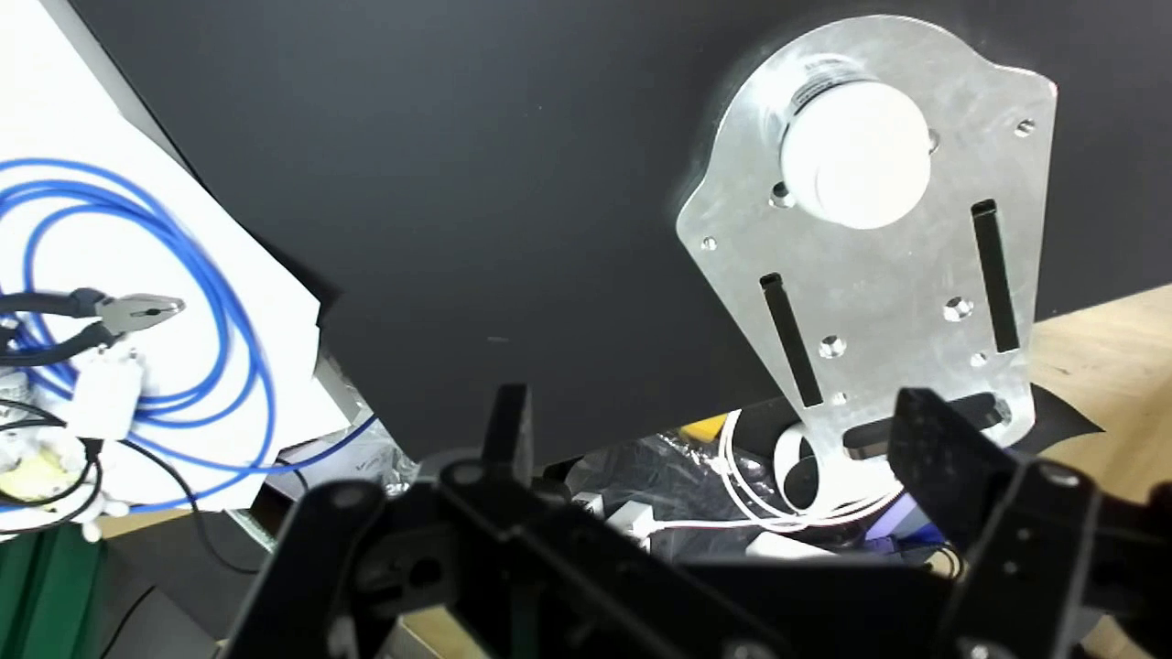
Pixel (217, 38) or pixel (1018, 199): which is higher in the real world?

pixel (1018, 199)

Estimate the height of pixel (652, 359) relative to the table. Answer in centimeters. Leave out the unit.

0.0

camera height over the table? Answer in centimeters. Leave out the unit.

37.0

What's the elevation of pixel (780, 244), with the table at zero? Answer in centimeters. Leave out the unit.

2.0

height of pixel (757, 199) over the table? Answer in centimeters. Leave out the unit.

2.1

